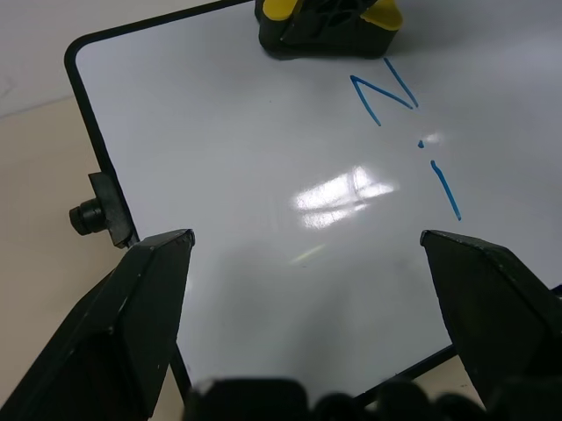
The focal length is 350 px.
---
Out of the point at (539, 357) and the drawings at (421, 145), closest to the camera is the point at (539, 357).
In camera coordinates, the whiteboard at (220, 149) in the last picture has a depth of 159mm.
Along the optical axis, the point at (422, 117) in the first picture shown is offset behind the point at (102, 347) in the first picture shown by 114mm.
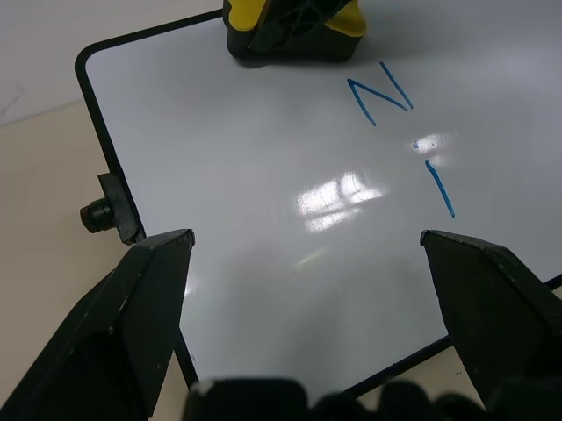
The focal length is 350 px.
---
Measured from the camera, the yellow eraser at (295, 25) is 154mm away.
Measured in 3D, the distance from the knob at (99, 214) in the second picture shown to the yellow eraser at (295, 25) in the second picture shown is 120mm.
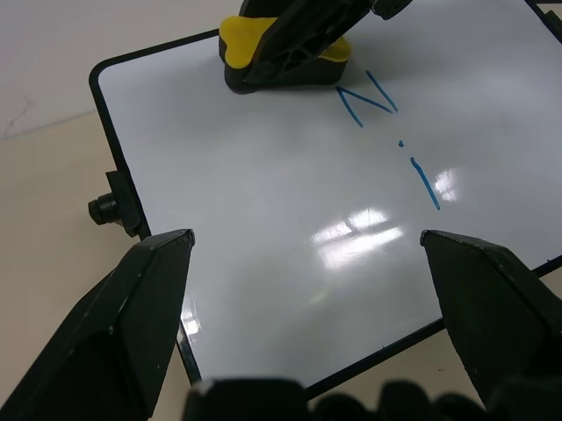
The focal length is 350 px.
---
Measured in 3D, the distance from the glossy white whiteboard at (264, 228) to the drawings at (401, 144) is 88mm.
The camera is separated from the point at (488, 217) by 179mm.
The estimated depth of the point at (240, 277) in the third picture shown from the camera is 161mm.
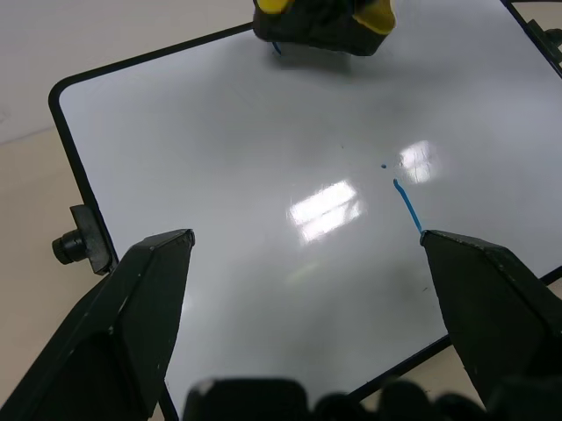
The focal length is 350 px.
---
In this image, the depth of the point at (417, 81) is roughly 198mm.
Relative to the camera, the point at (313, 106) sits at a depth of 187mm.
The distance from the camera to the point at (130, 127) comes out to 174mm.
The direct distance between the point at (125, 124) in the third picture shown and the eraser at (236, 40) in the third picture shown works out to 72mm.
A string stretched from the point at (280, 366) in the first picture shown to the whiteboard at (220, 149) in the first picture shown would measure 97mm.
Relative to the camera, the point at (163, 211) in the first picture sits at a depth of 150mm.
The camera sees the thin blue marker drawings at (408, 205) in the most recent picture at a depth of 175mm.
